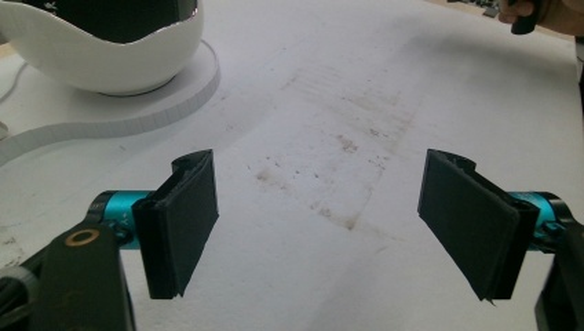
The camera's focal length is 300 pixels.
> What's the distance from my viewpoint to the spot at pixel [234, 48]? Answer in a sentence.
Its depth is about 34.2 cm.
> From the camera, how far is the holder at [103, 47]? Tell me briefly.
18.6 cm or so.
> More than 34 cm between the camera and the spot at pixel [338, 196]?
no
> Between the holder at [103, 47] and the spot at pixel [459, 35], how far is it? Tell me briefly.
44.2 cm
> By how much does the camera's distance to the spot at pixel [459, 35] exceed its distance to the spot at pixel [353, 221]? Answer in a sentence.
The spot at pixel [459, 35] is farther by 22.9 cm.
> Is the spot at pixel [58, 43] farther from the camera than the spot at pixel [372, 113], or is it the other way around? Answer in a sentence.
That's the spot at pixel [372, 113].
